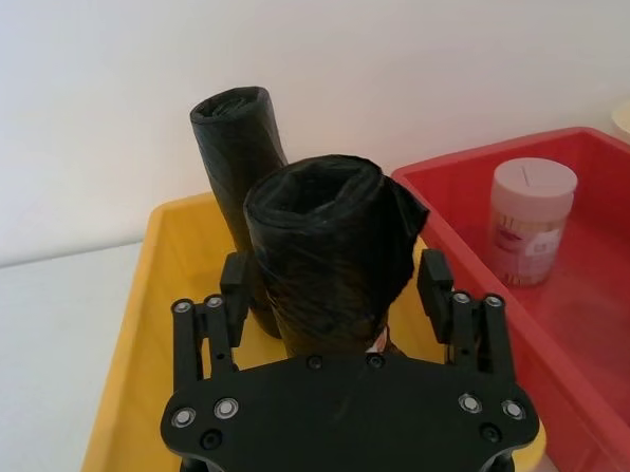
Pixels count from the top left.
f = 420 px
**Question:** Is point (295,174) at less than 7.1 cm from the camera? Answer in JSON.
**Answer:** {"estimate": false}

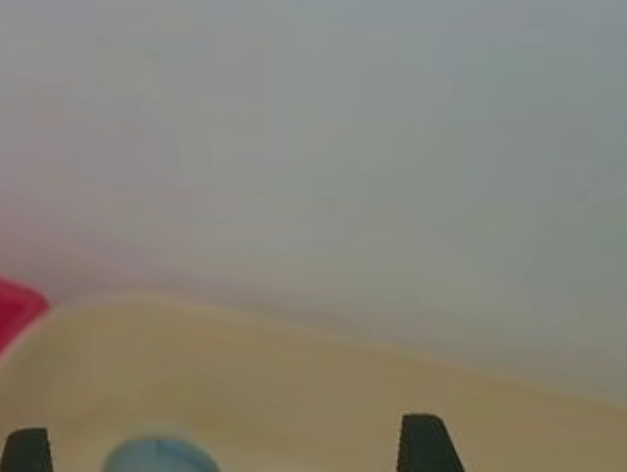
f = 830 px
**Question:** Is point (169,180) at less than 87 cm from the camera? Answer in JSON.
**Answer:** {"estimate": true}

